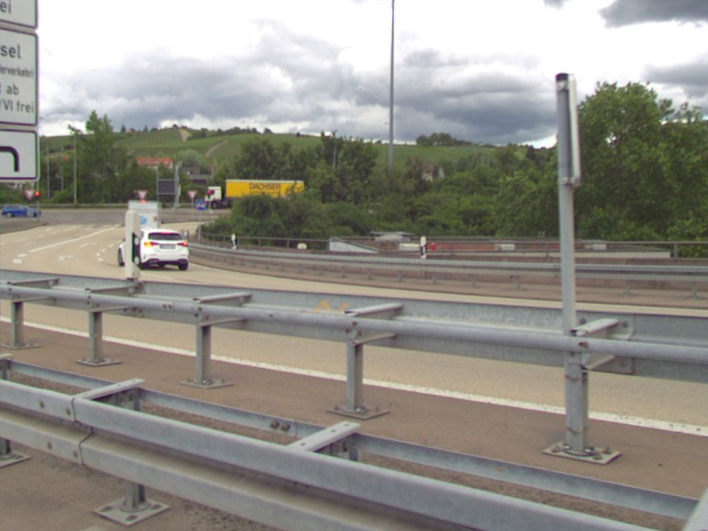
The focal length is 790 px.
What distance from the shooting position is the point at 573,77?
152 inches

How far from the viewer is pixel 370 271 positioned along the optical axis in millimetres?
24532

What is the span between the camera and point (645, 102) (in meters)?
60.9

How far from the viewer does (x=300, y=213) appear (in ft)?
229

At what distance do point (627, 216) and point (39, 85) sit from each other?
71535mm

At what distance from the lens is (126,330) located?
8.95 meters

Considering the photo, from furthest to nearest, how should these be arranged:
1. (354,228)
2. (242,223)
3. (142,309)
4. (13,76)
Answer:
(354,228), (242,223), (142,309), (13,76)

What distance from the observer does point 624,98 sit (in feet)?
208

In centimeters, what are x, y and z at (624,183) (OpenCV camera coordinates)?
(2100, -631, 6330)

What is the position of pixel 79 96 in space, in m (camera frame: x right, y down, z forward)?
(-2.24, -1.34, 6.19)

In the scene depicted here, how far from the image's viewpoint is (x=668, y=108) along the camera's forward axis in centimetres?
6195

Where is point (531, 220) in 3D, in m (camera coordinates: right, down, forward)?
(14.09, -3.57, 64.60)

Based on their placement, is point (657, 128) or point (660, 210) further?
point (660, 210)

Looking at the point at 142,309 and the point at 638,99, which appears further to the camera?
the point at 638,99

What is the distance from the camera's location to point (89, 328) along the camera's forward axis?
9.14 m

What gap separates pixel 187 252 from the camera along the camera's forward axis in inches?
1035

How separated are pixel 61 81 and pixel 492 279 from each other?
51.9ft

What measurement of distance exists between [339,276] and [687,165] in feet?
141

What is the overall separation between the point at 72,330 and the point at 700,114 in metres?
60.1

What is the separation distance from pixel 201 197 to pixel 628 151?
32.4 m

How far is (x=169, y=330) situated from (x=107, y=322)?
3.67 feet

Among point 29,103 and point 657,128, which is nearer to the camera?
point 29,103

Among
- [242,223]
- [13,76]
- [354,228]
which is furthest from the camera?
[354,228]
